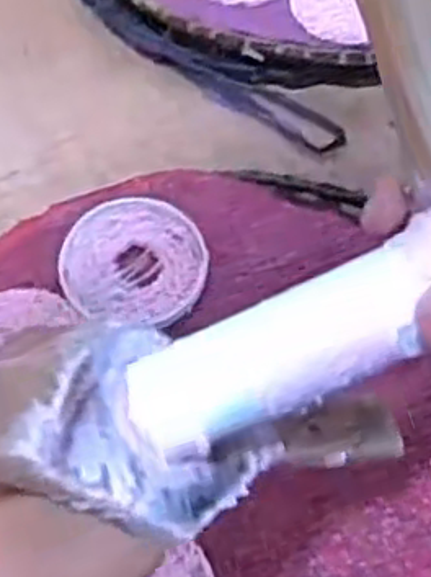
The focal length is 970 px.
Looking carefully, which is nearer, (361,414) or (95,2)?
(361,414)

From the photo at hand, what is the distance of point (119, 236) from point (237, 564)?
0.21 m

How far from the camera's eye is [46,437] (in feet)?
0.87

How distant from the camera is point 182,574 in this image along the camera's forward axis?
0.51m

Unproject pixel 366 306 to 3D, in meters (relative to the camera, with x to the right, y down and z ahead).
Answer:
(0.045, 0.005, 0.286)

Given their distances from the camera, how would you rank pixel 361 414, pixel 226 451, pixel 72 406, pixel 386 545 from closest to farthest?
pixel 72 406 → pixel 226 451 → pixel 361 414 → pixel 386 545

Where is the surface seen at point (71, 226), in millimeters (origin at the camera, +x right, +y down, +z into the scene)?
(-90, -39, 614)

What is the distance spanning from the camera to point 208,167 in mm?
651

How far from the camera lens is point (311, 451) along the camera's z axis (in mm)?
361

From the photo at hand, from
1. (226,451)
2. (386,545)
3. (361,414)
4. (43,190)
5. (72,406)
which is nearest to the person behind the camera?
(72,406)

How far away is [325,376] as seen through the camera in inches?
11.37

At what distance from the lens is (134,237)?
0.61 m

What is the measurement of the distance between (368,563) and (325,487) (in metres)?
0.04

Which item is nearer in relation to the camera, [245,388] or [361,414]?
[245,388]

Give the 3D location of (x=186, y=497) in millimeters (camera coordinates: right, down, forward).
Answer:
(-8, 61, 293)

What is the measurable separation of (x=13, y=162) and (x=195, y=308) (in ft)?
0.57

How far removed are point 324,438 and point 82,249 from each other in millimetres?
281

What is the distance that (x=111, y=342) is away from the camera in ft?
0.99

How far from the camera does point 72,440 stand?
0.27 metres

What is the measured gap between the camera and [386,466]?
0.54 metres

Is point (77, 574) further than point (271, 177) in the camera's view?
No

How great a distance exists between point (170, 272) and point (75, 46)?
0.692 ft
